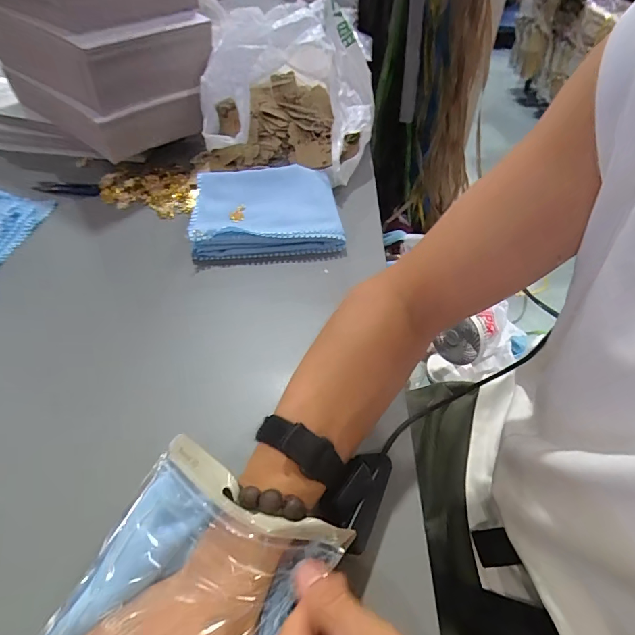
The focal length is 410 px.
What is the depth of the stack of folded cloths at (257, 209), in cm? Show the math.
Edges: (188, 227), (341, 218)
Real span: about 20.5 cm
Span in pixels = sqrt((341 - 188)^2 + (227 - 218)^2) = 153 px
Distance = focal length * real span / span in pixels = 410 * 20.5 / 153 = 54.9 cm
